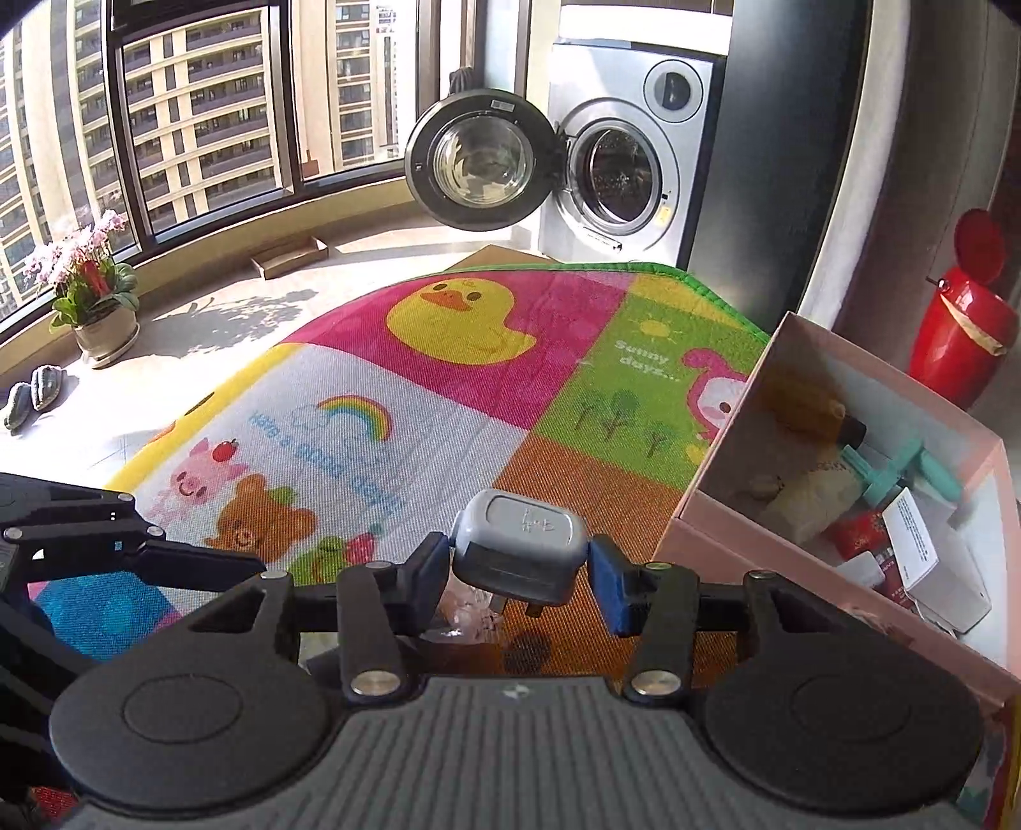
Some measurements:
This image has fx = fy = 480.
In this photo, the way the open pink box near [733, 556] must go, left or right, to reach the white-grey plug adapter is left.
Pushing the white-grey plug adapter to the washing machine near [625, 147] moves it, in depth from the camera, farther
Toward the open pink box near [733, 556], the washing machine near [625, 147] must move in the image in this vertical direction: down.
